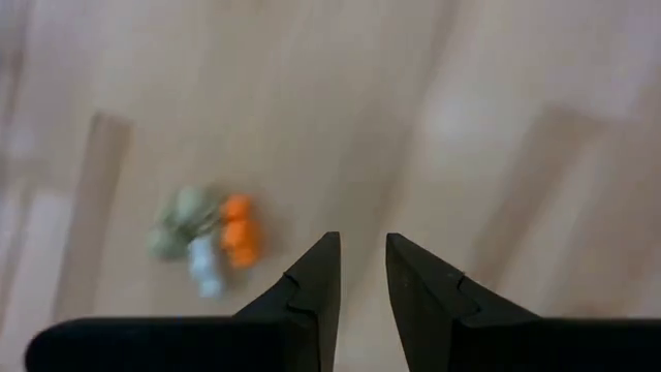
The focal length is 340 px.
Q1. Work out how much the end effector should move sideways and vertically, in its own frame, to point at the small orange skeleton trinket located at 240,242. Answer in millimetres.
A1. 57 mm to the left / 28 mm down

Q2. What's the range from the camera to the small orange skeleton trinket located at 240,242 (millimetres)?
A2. 169 mm

